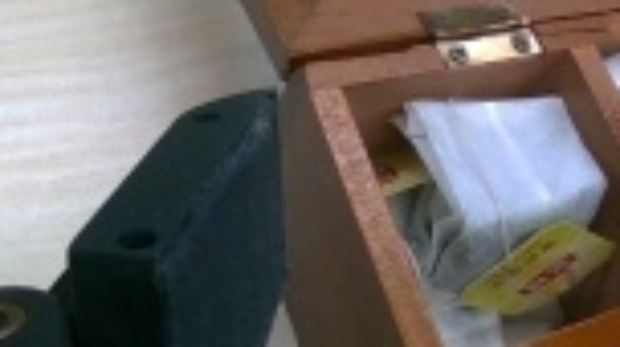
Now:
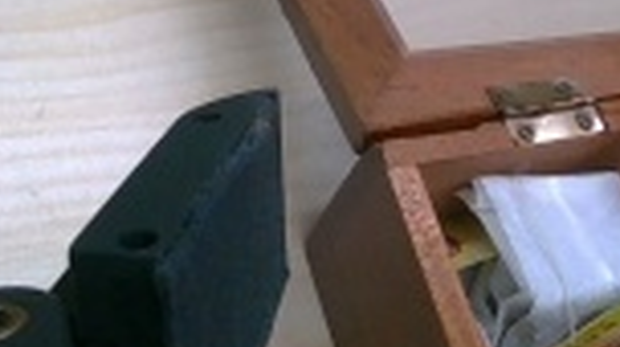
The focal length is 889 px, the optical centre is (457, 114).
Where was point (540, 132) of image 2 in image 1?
[472, 54]
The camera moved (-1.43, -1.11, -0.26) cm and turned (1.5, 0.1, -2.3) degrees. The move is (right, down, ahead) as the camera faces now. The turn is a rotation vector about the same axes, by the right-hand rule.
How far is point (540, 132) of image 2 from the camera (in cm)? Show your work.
Same point in image 1: (472, 54)
Lens distortion: small
Without the rotation = (472, 54) rotated by (-1.5, -0.1, 2.3) degrees = (472, 78)
Parallax in x = 472 − 540 = -68 px
Pixels from centre = 472 − 457 = 15 px
Depth = (focal length × move right − pixels from centre × move ahead) / parallax = (889 × (-1.43) − 15 × (-0.26)) / (-68) = (-1271.27 − (-3.9)) / (-68) = -1267.37 / (-68) = 18.6 cm
